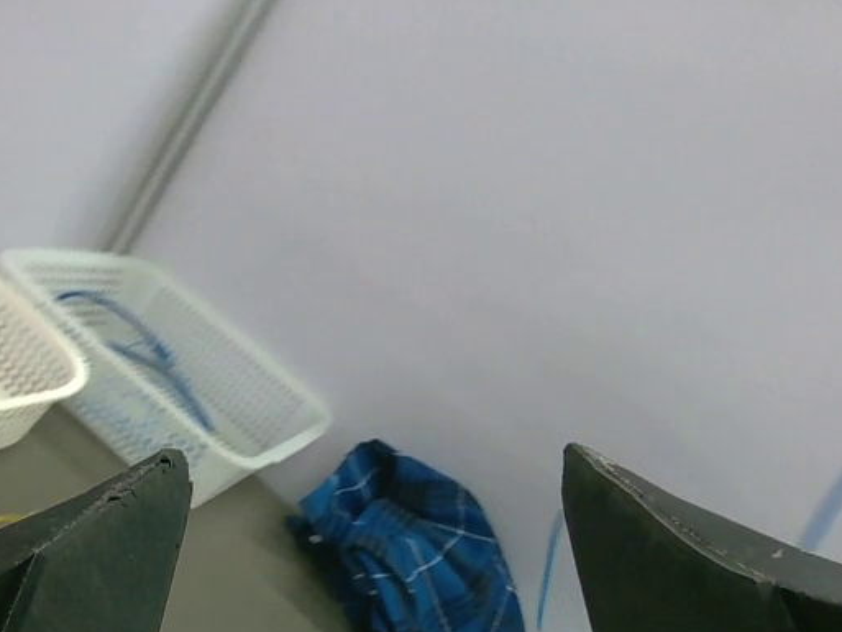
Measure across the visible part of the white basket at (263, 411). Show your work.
Actual span ≈ 34.6 cm
Edge pixels: (9, 251), (265, 465)
Apparent span = √((265 − 9)² + (465 − 251)²) = 334 px
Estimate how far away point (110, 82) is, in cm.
69.2
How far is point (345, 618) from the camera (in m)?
0.671
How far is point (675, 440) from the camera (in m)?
0.699
